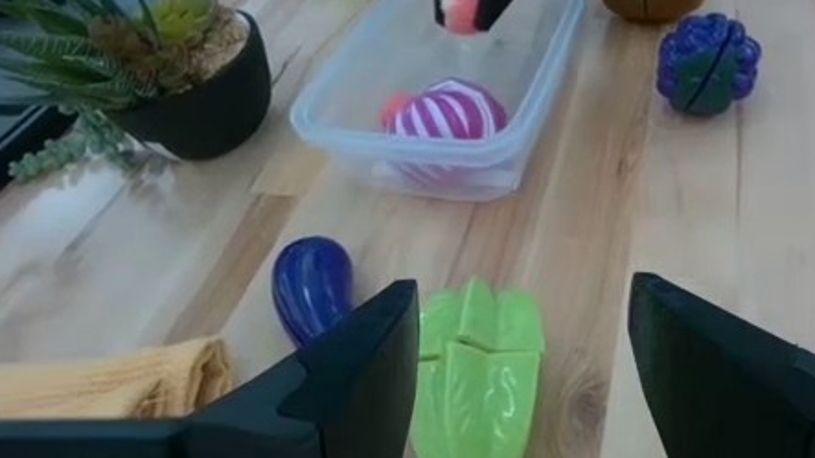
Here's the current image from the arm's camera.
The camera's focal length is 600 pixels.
fingertip distance (the purple eggplant @ (313, 284)) - 0.16 m
